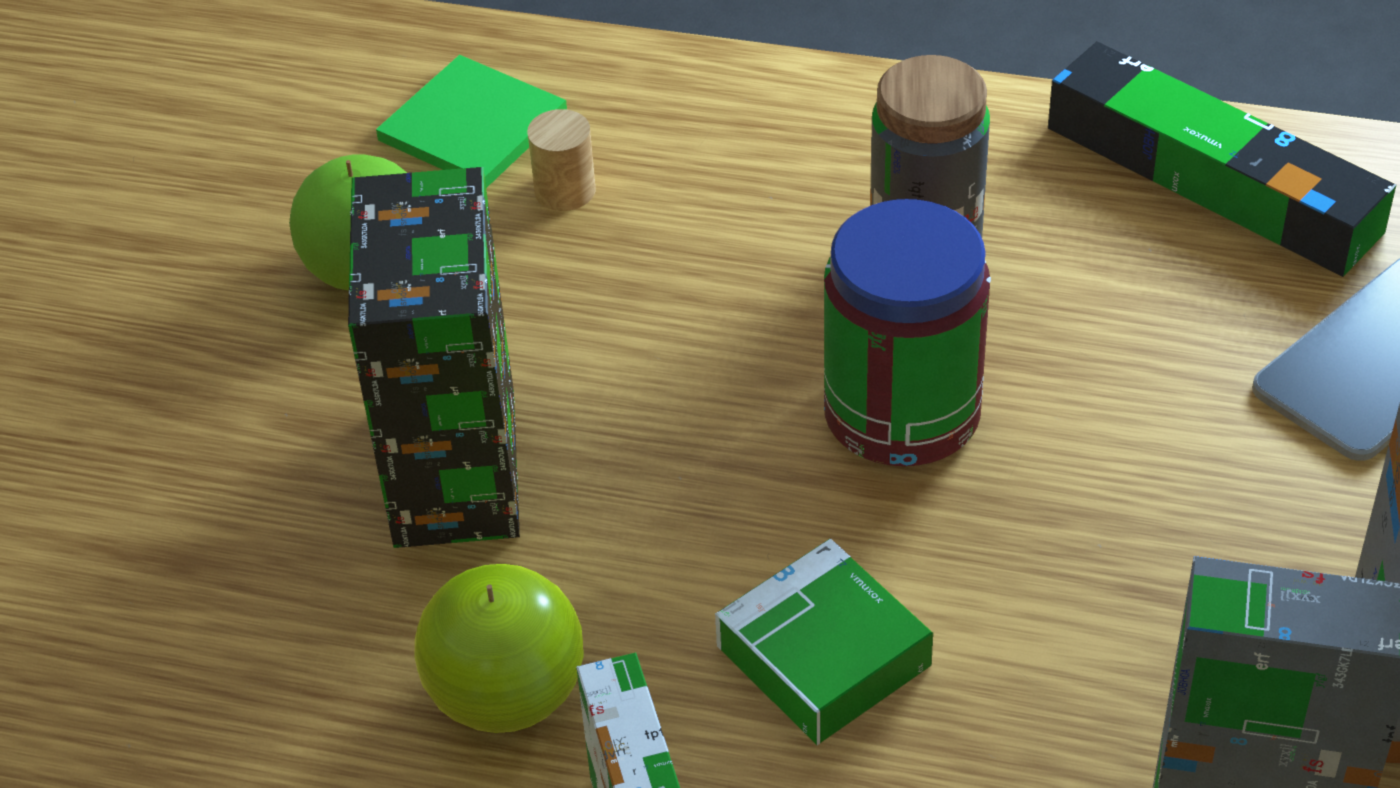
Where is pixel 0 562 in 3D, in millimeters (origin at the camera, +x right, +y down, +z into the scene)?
(-356, 86, 1246)

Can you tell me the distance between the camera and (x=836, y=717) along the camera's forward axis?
1.147 metres

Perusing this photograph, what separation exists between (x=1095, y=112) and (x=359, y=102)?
1.440 feet

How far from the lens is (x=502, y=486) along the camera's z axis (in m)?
1.214

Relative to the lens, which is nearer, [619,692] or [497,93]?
[619,692]

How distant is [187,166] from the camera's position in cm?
144.5

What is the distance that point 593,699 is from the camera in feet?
3.494

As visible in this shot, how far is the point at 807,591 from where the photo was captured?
1.179 m

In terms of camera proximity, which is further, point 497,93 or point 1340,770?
point 497,93

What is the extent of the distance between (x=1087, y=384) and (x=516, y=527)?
314 mm

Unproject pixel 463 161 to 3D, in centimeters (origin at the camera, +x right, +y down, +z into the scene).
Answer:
(-13.8, -13.5, 142.6)

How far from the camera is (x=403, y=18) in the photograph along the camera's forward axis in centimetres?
153.2

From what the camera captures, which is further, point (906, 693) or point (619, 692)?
point (906, 693)

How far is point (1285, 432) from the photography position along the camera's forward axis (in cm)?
127.3

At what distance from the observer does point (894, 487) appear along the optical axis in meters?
1.258

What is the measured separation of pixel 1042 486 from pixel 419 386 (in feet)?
1.073

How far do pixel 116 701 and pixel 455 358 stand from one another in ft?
0.784
